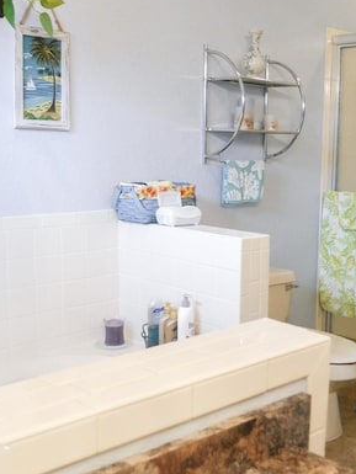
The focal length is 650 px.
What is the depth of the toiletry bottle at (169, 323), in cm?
235.0
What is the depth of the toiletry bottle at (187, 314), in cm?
230.5
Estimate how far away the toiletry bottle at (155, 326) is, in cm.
241.2
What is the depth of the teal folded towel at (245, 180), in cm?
313.1
